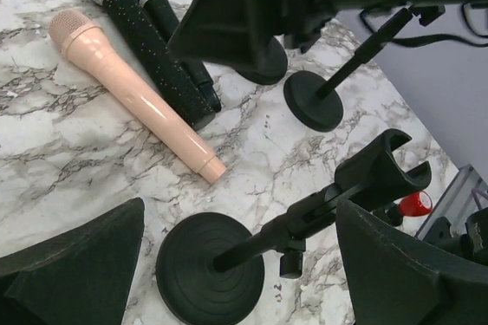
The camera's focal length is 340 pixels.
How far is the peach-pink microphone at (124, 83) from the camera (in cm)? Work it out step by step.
Physical size ≈ 23.0 cm
Edges: (56, 15), (218, 177)
Apparent size = √((218 - 56)² + (177 - 15)²) = 229 px
Depth = focal length · physical size / apparent size = 340 · 23.0 / 229 = 34.1 cm
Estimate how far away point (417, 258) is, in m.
0.082
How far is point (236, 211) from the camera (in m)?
0.387
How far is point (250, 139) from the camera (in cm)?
44.6
